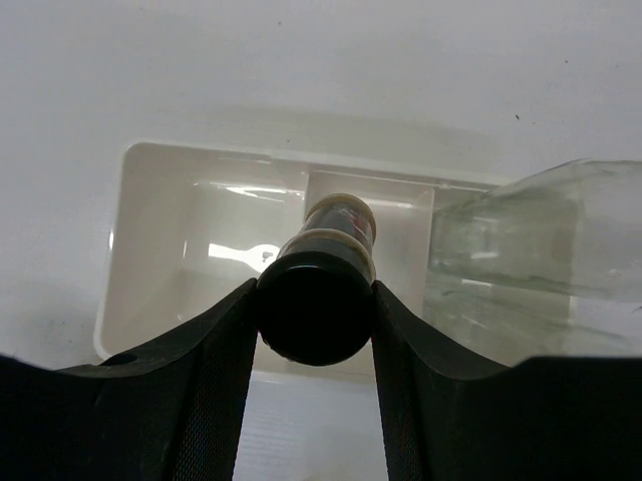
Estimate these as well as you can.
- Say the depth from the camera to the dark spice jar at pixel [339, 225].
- 0.168 m
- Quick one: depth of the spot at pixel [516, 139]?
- 0.336 m
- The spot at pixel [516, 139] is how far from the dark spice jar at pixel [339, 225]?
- 0.243 m
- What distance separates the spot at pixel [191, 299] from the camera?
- 0.332 m
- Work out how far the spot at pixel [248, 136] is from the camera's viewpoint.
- 0.340 m
